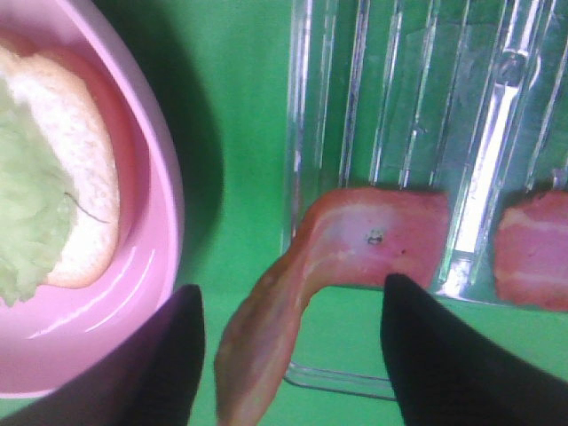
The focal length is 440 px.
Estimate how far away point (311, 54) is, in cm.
15.2
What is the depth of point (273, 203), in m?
0.178
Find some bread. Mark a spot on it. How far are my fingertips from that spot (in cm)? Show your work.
Where the fingertips would meet: at (284, 312), depth ≈ 12.0 cm
Bread: at (58, 98), depth ≈ 14.5 cm
Forward = object depth - fingertip depth = 14.5 - 12.0 = 2.5 cm
Right of the fingertips ≈ -7.3 cm
Down from the fingertips ≈ -6.3 cm
Distance = √(forward² + right² + down²) = √(2.5² + (-7.3)² + (-6.3)²) = 10.0 cm
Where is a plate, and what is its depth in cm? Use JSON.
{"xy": [56, 333], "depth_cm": 20.7}
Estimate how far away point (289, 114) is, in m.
0.161
